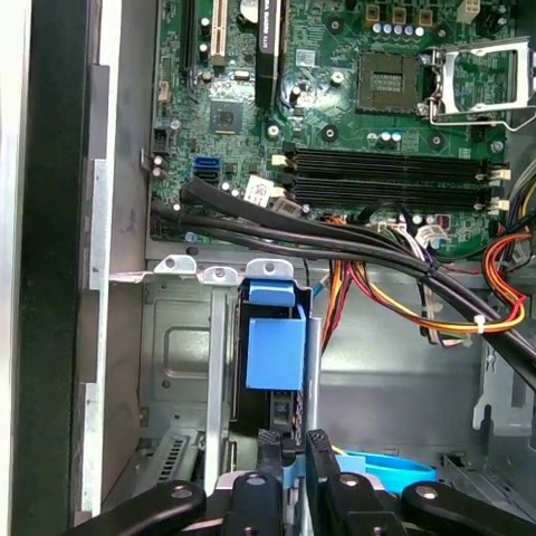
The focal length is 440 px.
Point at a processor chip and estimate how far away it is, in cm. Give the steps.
Position in the image: (386, 75)
Edges: (357, 82), (416, 85)
Apparent size = √((416 − 357)² + (85 − 82)²) = 59 px
Actual size ≈ 4.1 cm
Depth = focal length × actual size / apparent size = 440 × 4.1 / 59 = 30.6 cm
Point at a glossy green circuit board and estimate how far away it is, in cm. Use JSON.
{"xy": [319, 53], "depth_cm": 30.2}
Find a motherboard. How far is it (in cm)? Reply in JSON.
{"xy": [295, 103], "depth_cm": 30.0}
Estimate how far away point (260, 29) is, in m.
0.232
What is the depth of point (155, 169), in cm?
28.7
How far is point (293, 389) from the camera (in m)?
0.162
